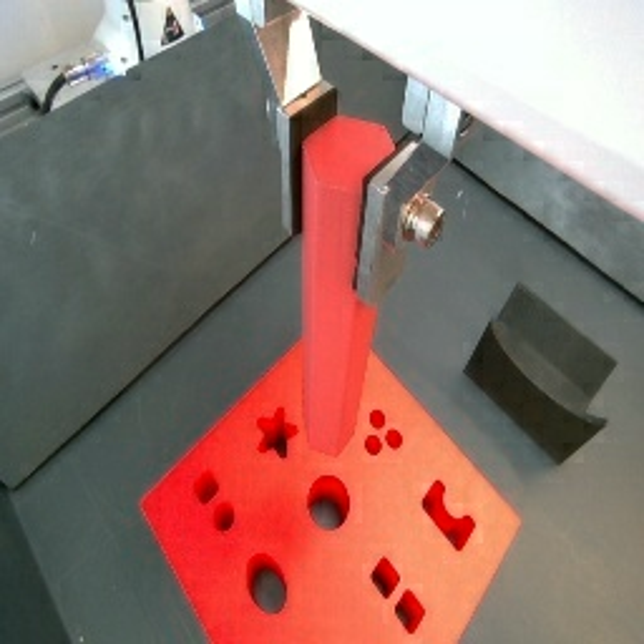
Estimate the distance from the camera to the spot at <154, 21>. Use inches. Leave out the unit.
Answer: 20.4
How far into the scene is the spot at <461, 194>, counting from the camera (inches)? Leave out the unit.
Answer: 22.9
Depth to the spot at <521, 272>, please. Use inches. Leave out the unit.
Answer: 20.5
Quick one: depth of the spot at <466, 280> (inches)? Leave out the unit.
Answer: 20.1
